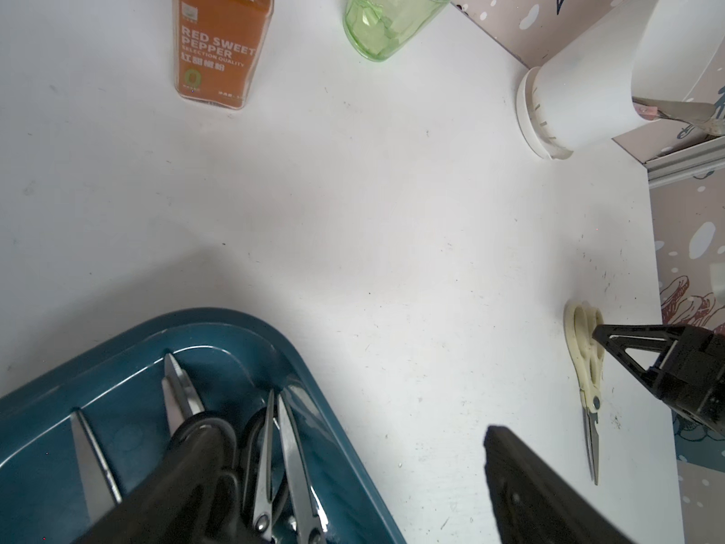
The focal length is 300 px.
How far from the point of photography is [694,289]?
0.587 metres

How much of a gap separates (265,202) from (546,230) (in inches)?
14.07

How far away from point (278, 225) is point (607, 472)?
1.617ft

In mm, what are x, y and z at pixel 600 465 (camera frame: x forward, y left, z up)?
(393, -296, -225)

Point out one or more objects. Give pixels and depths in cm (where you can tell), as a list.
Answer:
- green glass [387, 28]
- orange spice jar [215, 51]: 15.9 cm

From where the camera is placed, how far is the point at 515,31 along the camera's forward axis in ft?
1.410

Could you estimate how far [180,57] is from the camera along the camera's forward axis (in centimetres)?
16.2

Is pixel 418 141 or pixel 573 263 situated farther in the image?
pixel 573 263

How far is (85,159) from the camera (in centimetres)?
16.5

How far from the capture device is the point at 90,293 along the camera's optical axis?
160 mm

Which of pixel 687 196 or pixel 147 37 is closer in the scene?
pixel 147 37

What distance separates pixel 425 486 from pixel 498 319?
16.6cm

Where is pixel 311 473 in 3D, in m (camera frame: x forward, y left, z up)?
(0.200, 0.033, -0.122)

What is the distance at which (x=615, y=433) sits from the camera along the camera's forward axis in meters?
0.423

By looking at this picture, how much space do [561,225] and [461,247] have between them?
204 millimetres

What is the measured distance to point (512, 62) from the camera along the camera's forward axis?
1.349ft

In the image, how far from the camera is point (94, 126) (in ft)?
0.554
